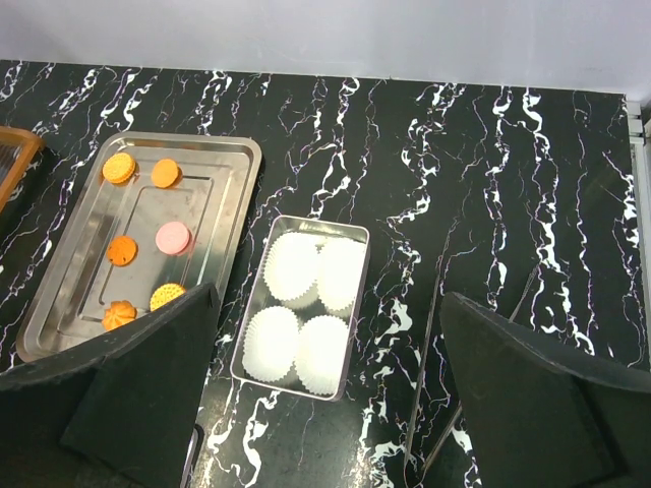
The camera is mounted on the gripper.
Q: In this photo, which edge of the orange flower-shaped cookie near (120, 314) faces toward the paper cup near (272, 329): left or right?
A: right
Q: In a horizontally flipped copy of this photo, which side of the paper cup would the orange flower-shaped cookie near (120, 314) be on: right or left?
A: right
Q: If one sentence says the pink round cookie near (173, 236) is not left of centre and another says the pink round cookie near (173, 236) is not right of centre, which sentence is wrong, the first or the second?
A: the first
